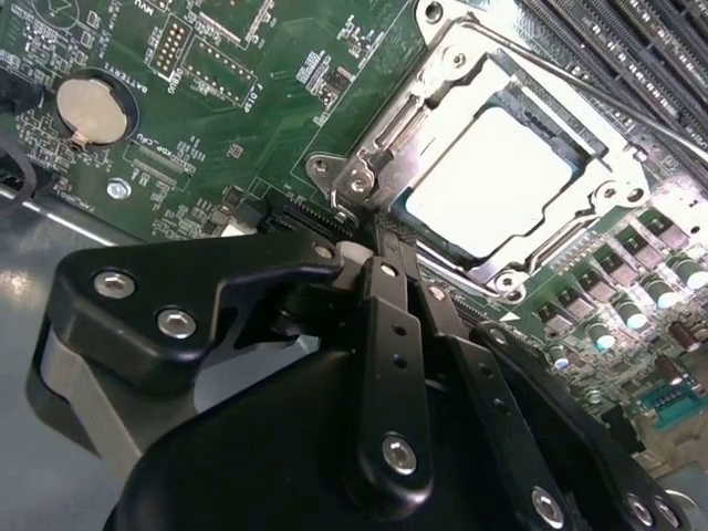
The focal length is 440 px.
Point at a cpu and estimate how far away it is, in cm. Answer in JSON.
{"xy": [498, 177], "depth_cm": 14.1}
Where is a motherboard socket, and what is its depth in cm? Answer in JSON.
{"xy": [376, 149], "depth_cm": 13.9}
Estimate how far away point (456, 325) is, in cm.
11.9
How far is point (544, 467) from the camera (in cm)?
7.5
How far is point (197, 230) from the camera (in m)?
0.162
